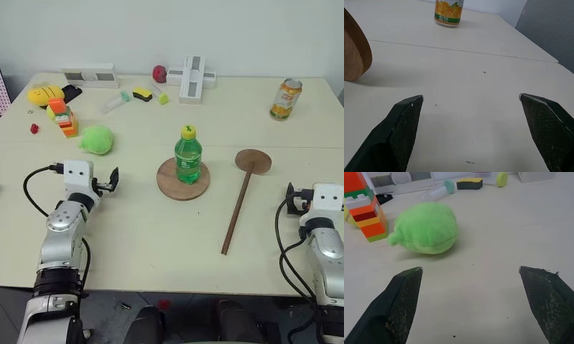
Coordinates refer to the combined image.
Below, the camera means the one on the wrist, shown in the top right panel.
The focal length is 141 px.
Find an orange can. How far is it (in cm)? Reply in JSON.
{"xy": [448, 13], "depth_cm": 33.7}
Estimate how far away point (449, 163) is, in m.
0.11
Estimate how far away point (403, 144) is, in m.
0.07
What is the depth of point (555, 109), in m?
0.07
